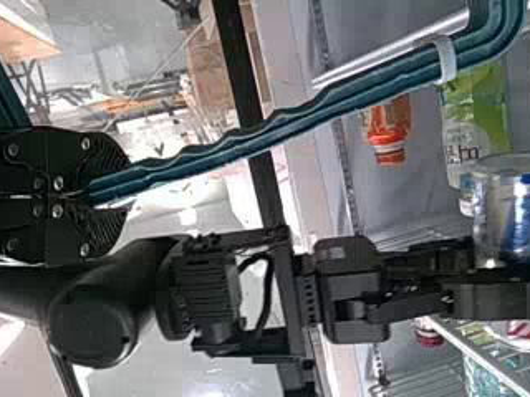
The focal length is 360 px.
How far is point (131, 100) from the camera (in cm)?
64.0
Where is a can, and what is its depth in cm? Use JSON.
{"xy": [520, 179], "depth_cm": 22.3}
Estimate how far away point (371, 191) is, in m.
0.610
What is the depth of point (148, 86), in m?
0.635
